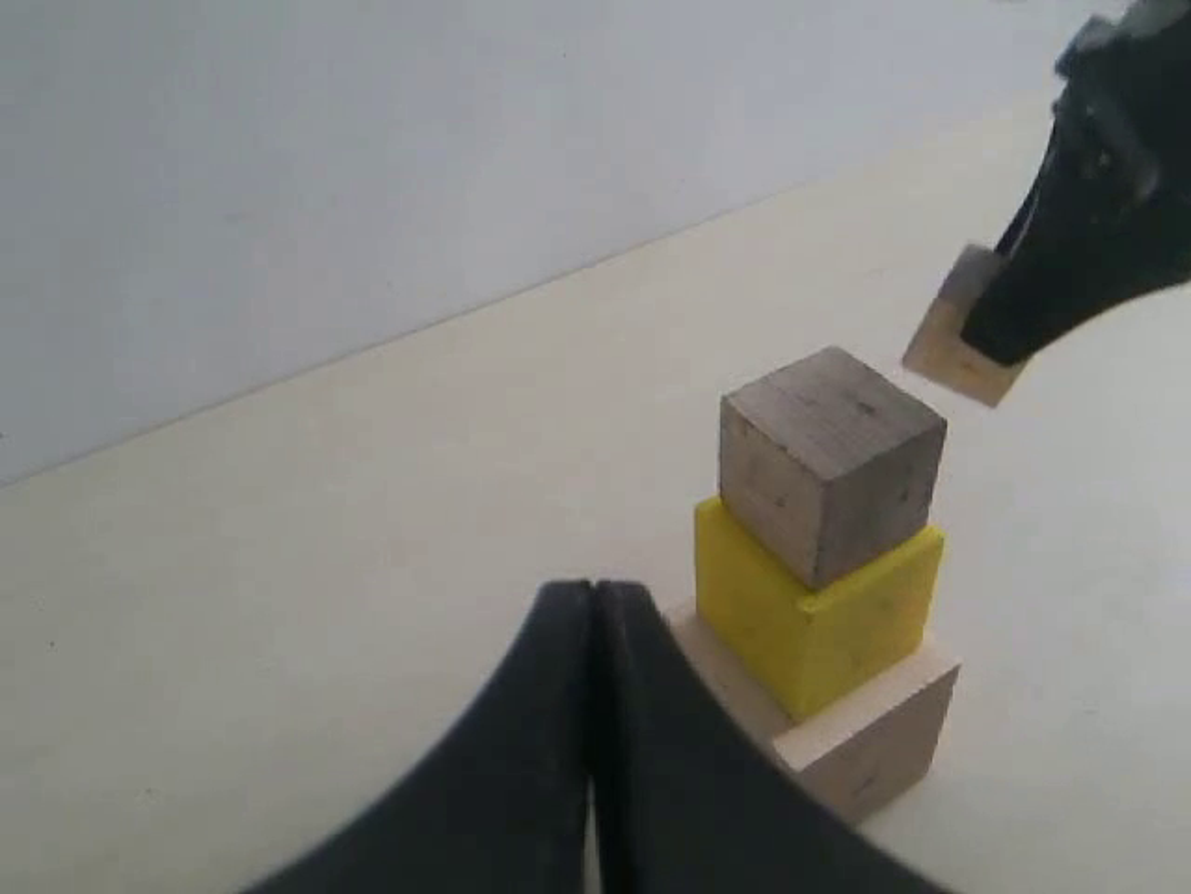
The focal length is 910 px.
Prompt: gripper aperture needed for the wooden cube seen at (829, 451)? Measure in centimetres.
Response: 7.4 centimetres.

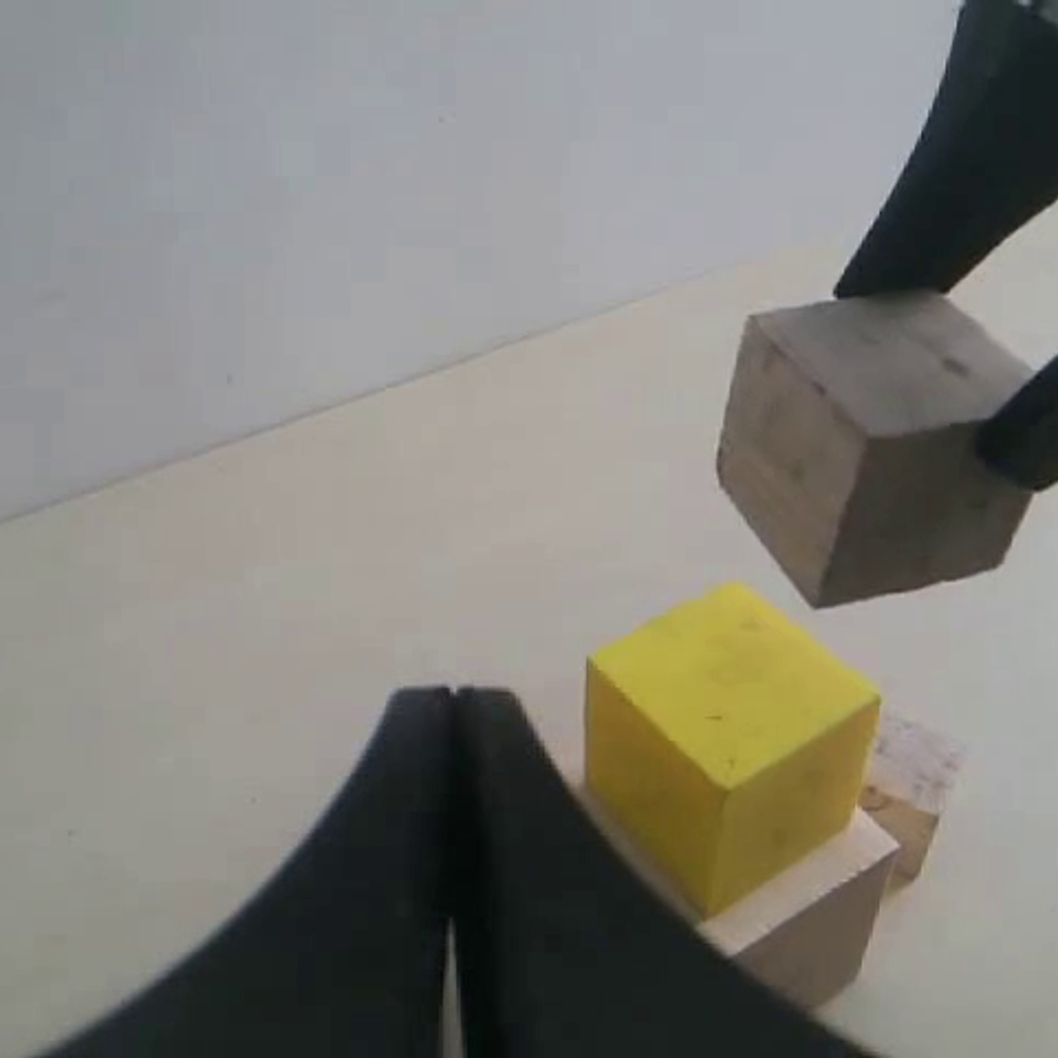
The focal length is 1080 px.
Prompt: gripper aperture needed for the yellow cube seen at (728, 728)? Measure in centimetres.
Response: 8.4 centimetres.

